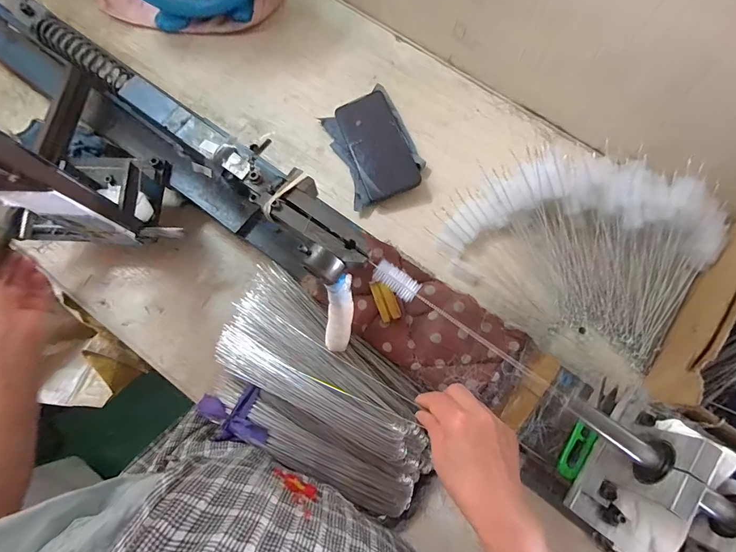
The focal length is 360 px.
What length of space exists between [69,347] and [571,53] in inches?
35.85

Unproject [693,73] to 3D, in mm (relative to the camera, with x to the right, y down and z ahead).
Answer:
(348, -216, 378)

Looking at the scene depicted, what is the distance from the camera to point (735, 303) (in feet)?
1.24

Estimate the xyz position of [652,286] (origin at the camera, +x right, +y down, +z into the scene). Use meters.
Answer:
(0.364, 0.013, 0.449)

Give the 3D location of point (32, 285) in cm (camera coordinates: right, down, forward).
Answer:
(-40.5, 1.2, 44.6)

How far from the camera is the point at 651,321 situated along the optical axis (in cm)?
44.3

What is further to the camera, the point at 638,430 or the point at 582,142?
the point at 582,142

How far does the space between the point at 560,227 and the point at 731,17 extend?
236 millimetres

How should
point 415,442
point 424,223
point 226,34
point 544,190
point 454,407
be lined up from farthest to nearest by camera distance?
point 226,34 > point 424,223 > point 544,190 > point 415,442 > point 454,407

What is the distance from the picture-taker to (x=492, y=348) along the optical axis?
397mm

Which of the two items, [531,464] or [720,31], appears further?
[531,464]

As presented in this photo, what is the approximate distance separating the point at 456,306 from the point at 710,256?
34.1cm

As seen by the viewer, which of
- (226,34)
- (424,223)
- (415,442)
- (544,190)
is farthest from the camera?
(226,34)

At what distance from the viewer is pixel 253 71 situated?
1.852ft

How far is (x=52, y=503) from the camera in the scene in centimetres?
23.4

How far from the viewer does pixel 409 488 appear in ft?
1.30

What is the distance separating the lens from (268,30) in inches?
23.37

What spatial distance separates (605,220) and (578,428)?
26.1 centimetres

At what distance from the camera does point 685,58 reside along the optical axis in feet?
1.23

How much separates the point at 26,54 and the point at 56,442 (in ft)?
2.76

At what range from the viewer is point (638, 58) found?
0.40 m

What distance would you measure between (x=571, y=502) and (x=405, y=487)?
0.555 ft

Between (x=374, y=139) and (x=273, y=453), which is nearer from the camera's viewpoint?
(x=273, y=453)
